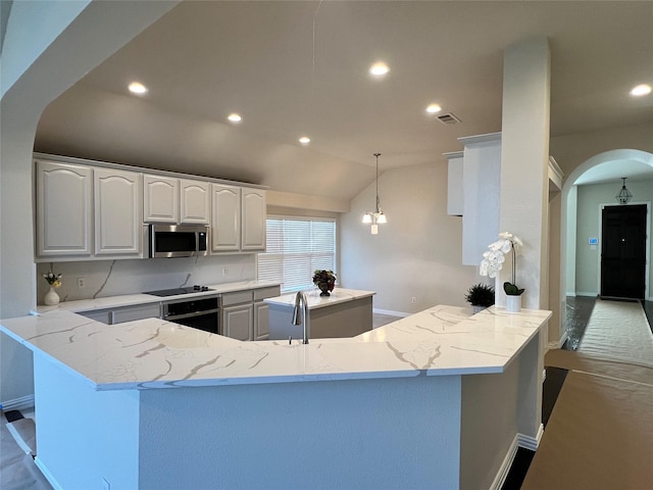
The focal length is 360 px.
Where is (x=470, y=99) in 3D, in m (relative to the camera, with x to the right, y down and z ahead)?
(1.37, -1.38, 3.38)

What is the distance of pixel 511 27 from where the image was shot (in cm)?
219

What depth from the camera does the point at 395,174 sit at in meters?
7.00

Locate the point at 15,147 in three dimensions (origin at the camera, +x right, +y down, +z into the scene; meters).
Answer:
(-2.51, -0.79, 2.89)

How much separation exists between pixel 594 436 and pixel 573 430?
0.41ft

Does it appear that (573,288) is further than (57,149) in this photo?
Yes

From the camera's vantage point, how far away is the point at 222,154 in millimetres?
4824

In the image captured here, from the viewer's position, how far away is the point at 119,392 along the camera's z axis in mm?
1384

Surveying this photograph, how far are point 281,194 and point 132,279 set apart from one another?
2819 millimetres

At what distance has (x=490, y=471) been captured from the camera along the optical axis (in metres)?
1.90

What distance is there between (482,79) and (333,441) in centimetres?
291

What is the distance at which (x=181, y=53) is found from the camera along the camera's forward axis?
2523mm

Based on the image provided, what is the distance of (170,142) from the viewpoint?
4223 mm

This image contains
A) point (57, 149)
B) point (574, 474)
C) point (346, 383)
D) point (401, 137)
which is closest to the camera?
point (346, 383)

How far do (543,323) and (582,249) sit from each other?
28.7 feet

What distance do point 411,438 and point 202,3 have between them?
2387mm

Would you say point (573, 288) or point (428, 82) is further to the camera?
point (573, 288)

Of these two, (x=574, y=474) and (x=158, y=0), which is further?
(x=574, y=474)

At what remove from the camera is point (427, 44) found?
2383 mm

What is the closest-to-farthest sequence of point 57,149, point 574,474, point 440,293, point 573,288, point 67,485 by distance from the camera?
1. point 67,485
2. point 574,474
3. point 57,149
4. point 440,293
5. point 573,288

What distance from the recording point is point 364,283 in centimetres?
752

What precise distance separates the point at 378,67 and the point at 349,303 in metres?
2.73

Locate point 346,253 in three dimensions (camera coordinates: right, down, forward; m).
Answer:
(0.43, 0.19, 7.79)
